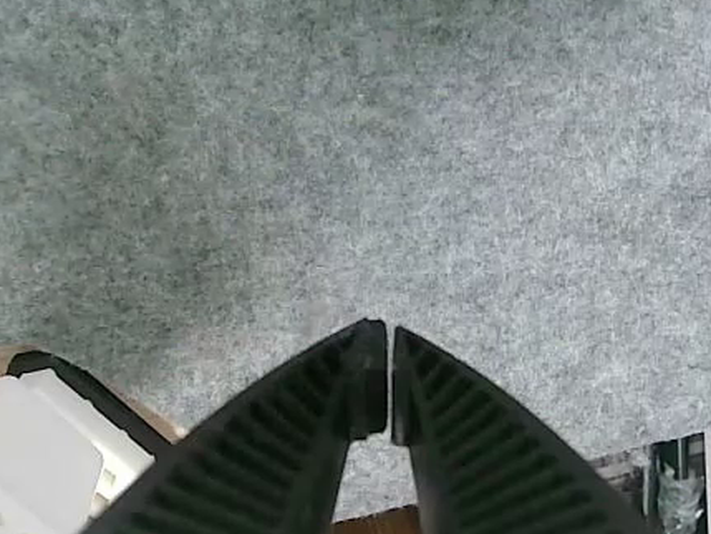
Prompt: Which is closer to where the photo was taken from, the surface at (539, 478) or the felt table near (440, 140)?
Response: the surface at (539, 478)

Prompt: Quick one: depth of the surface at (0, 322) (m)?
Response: 0.252 m

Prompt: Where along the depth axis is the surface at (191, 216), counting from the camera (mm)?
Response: 248 mm

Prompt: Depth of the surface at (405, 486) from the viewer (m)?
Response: 0.292 m

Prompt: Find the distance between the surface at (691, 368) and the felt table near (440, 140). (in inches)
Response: 5.6 in

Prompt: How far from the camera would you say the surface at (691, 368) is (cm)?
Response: 29.1 cm

